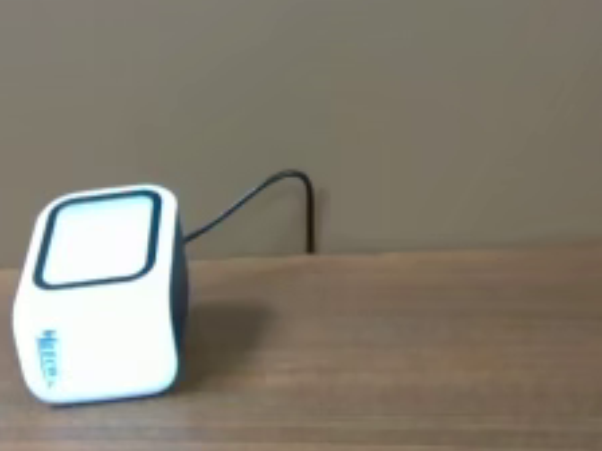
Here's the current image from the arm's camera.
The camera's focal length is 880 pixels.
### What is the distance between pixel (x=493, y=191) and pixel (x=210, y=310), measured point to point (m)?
0.212 meters

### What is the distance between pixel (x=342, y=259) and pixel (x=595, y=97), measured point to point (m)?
0.205 meters

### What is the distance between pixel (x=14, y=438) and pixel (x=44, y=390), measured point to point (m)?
0.032 meters

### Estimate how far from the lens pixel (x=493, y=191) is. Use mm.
610 millimeters

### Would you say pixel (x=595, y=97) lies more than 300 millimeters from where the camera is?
yes

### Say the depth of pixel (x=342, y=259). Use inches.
25.1 inches

